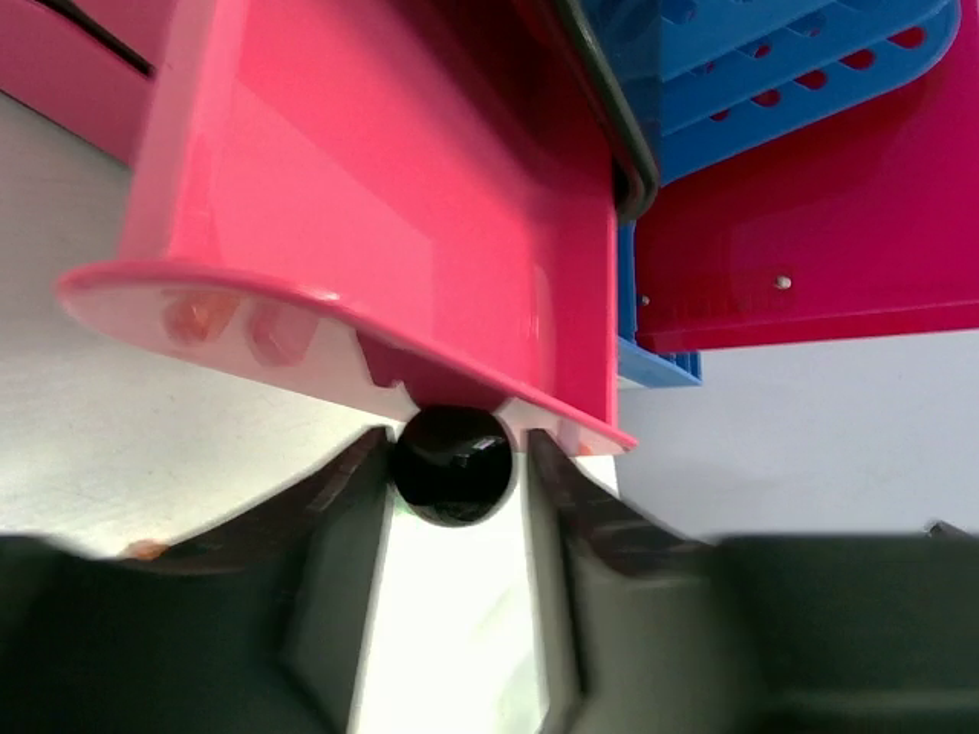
1. do i go right to grab the drawer at (381, 170)?
No.
2. Estimate how much forward motion is left before the fingertips draw level with the drawer at (381, 170). Measure in metres.
0.070 metres.
